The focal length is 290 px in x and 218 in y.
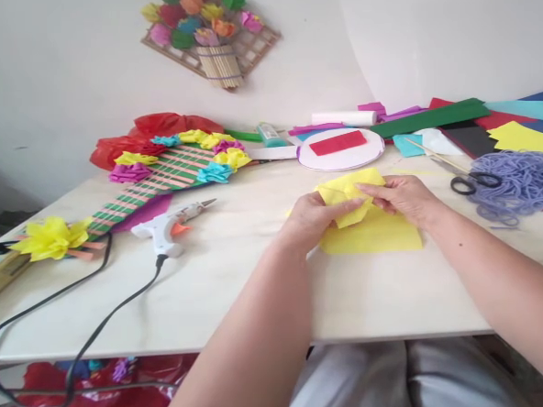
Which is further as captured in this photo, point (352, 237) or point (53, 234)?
point (53, 234)

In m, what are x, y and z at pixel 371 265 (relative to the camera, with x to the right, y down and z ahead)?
(0.118, 0.097, 0.327)

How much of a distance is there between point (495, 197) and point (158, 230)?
1.608ft

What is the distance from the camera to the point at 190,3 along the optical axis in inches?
22.60

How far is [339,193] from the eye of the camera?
35.7 centimetres

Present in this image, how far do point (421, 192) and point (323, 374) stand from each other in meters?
0.35

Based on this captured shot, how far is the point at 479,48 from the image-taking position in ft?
1.61

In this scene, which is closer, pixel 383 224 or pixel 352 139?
pixel 383 224

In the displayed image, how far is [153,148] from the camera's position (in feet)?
2.15

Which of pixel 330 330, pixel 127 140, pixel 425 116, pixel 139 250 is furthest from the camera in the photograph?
pixel 127 140

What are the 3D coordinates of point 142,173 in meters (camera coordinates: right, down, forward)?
(-0.227, -0.077, 0.605)

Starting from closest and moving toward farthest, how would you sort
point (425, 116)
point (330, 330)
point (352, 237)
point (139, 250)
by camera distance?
point (330, 330) → point (352, 237) → point (139, 250) → point (425, 116)

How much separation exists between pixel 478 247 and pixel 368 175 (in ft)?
0.54

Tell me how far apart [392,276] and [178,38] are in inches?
28.97

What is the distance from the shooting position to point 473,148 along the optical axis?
1.501 ft

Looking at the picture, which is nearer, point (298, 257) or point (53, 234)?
point (298, 257)

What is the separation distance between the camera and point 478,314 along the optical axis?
9.34 inches

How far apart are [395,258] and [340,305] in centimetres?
9.4

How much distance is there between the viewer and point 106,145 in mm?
744

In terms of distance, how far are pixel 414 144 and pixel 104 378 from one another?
1.21 metres

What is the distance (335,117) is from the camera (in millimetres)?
675

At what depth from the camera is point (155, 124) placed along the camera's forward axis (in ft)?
2.46

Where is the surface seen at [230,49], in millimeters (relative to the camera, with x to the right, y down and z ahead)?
(-89, -470, 664)
